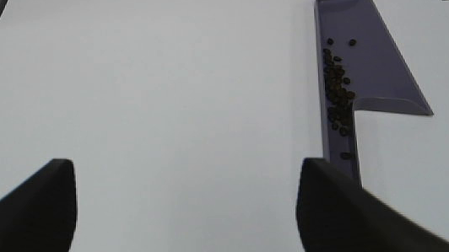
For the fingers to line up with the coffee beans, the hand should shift 173 mm right.
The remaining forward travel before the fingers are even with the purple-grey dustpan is 368 mm.
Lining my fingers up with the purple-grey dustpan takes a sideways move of 223 mm right.
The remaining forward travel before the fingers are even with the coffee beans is 329 mm.
